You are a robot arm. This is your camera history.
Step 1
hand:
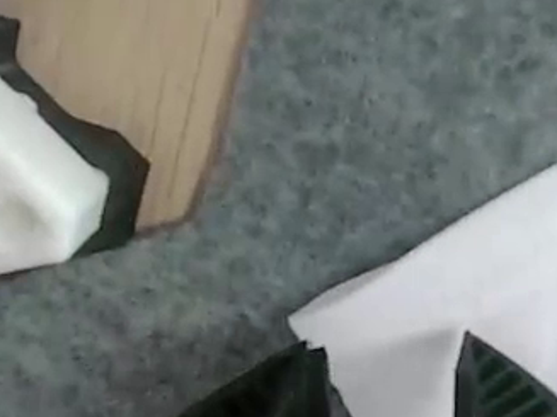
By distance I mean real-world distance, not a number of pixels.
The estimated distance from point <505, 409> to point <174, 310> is 6.1 cm.
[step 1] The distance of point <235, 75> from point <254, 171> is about 1.6 cm.
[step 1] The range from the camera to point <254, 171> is 12.6 cm.
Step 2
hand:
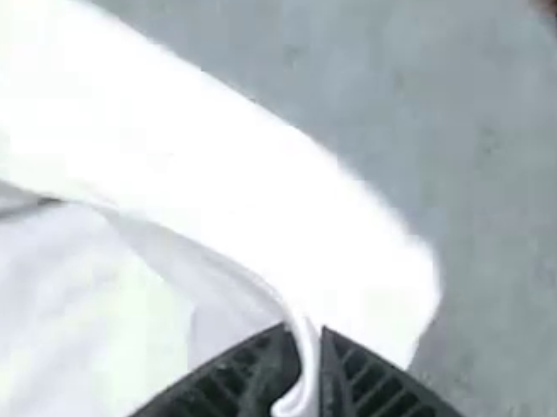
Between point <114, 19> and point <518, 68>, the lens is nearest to point <114, 19>.
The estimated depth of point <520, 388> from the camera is 31.6 cm.
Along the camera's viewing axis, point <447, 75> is 33.2 cm out.
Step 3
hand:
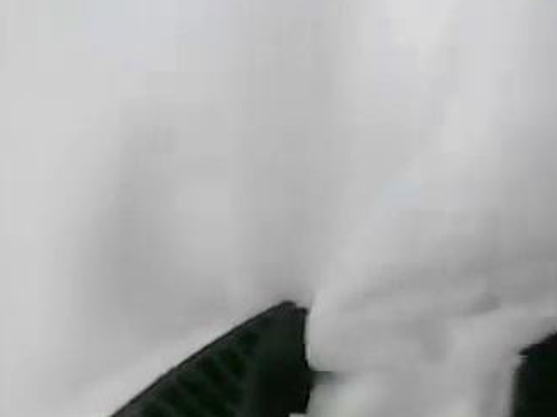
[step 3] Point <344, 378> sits 12.1 cm from the camera.
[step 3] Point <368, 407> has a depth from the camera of 11.9 cm.
